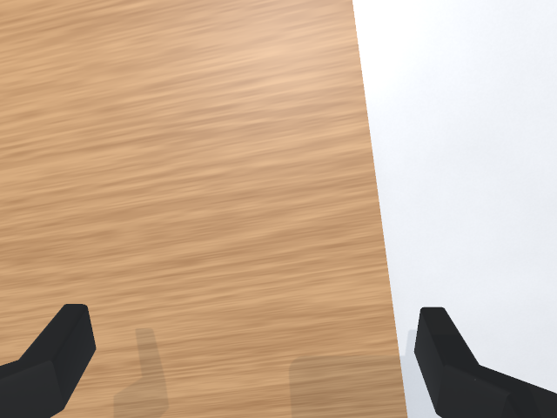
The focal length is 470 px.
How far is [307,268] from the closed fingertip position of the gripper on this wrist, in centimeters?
4.6

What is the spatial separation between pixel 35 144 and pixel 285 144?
91 millimetres

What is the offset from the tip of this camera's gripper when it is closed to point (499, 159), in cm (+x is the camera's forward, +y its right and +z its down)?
(1.7, 8.6, -5.6)

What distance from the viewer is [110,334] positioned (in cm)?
21.0

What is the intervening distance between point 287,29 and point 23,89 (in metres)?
0.094

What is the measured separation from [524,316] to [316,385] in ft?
0.307

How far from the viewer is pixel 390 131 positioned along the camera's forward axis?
6.51 inches

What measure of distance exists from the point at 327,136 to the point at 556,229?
9.4cm

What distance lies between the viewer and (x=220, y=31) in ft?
0.501

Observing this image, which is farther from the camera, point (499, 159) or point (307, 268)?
point (307, 268)

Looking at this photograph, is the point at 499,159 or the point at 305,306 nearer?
the point at 499,159

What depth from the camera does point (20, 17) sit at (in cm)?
15.4

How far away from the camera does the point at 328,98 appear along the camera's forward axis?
6.29 inches

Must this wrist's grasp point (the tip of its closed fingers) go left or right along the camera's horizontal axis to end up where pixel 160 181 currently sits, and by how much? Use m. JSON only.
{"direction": "left", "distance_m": 0.036}

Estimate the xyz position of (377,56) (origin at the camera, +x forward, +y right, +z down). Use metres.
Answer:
(0.155, 0.032, -0.050)

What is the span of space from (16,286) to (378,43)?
175 millimetres

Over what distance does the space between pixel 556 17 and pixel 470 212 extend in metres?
0.069

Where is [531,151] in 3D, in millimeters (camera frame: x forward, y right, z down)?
(165, 88, -20)

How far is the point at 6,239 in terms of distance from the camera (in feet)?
0.629

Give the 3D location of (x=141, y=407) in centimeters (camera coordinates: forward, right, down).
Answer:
(22.8, -6.6, 9.6)

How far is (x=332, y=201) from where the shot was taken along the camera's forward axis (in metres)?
0.176

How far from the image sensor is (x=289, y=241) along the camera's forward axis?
184 millimetres

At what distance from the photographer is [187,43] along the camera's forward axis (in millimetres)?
155
